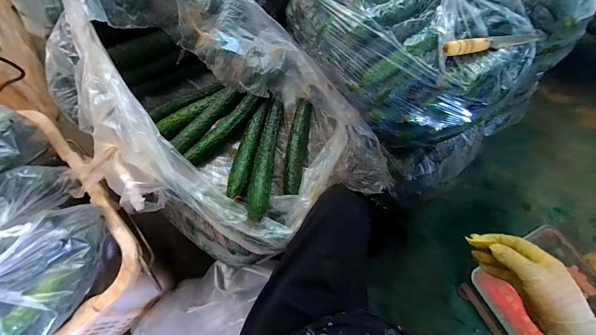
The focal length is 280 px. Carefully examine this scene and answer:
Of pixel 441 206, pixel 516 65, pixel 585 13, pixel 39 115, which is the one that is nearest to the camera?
pixel 516 65

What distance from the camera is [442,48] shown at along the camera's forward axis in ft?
1.631

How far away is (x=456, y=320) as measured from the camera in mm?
880

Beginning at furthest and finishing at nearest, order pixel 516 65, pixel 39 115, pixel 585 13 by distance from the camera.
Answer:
pixel 585 13 > pixel 39 115 > pixel 516 65

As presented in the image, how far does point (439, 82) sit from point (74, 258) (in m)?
0.673

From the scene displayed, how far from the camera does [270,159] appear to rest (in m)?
0.540

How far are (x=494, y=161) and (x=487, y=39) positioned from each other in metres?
0.966

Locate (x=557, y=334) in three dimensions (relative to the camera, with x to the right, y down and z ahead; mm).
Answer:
(299, 192, 329)

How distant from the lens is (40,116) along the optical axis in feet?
1.946

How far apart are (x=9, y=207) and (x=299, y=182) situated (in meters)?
0.486

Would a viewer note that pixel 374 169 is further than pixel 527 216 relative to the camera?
No

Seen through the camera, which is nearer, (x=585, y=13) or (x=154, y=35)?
(x=154, y=35)

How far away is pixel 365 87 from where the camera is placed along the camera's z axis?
55.8cm

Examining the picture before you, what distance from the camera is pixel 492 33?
20.34 inches

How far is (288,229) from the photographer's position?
482mm

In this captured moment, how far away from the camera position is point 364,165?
0.620m

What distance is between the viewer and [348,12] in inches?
21.19

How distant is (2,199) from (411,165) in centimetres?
78.0

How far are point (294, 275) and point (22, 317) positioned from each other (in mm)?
395

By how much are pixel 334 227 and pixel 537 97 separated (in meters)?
1.347

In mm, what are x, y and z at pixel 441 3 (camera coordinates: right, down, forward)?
(267, -306, 528)

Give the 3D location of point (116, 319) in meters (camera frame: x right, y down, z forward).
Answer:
(-0.374, 0.313, 0.585)

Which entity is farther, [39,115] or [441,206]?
[441,206]
